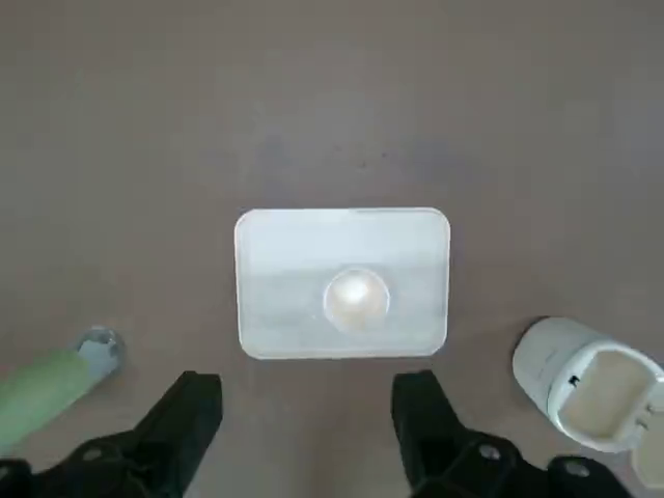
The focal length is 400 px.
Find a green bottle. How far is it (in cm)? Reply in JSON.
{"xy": [51, 379], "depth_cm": 46.1}
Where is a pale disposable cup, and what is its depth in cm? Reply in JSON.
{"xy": [356, 295], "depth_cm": 58.6}
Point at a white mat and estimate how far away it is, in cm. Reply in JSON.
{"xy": [291, 259], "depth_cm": 57.8}
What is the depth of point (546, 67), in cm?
54.8
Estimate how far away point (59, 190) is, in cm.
56.1
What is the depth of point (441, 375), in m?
0.609
